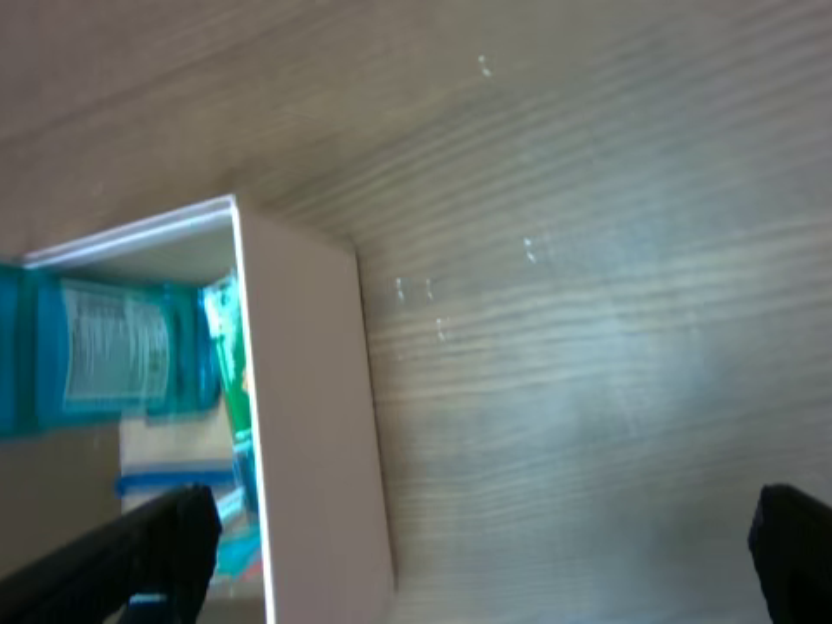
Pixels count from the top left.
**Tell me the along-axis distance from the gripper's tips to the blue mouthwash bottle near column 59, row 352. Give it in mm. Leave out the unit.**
142

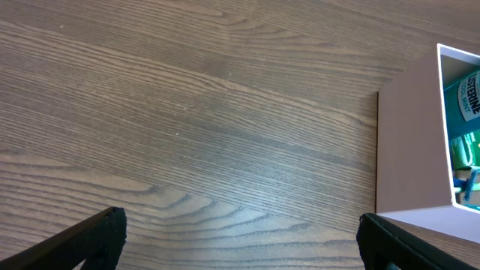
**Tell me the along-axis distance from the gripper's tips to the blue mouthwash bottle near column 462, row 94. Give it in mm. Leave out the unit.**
204

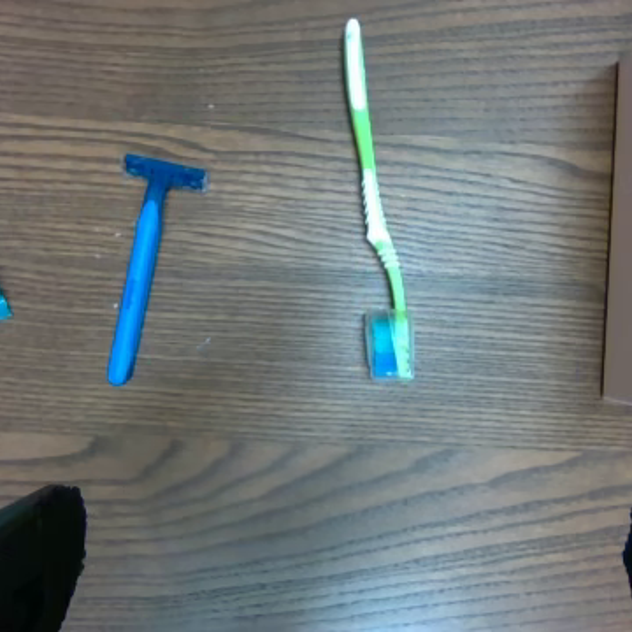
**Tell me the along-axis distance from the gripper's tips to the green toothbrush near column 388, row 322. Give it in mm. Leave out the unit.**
186

